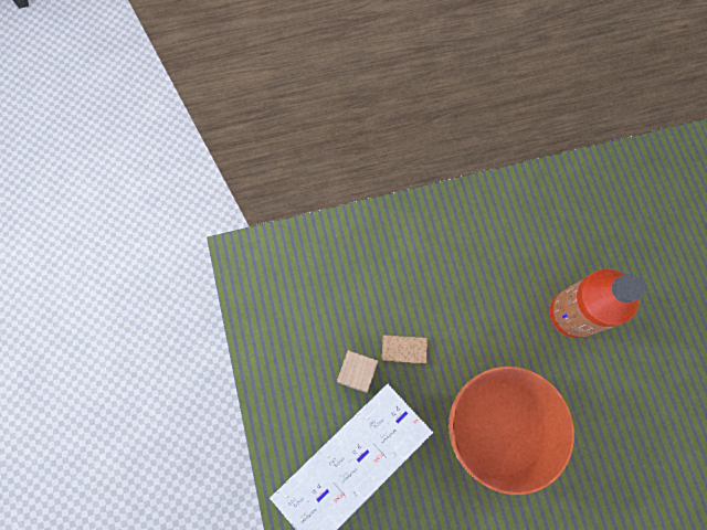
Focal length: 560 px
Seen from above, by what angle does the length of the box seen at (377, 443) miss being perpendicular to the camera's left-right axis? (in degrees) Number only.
46

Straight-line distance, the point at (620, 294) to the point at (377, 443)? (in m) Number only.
0.32

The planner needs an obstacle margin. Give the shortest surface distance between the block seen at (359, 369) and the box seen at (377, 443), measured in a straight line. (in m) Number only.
0.01

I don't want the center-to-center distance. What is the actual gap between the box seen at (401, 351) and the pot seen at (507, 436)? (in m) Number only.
0.06

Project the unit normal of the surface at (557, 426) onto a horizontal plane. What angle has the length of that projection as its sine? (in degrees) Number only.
78

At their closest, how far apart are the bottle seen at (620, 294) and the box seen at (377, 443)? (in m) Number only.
0.23

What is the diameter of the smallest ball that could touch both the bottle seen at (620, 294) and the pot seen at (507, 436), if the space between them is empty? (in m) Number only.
0.08

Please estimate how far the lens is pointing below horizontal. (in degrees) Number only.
75

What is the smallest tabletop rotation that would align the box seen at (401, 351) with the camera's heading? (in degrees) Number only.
87

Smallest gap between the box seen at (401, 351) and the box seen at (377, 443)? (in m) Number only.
0.03

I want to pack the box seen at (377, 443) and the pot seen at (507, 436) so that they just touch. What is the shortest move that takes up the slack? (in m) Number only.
0.02

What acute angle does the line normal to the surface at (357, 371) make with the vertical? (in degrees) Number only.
0

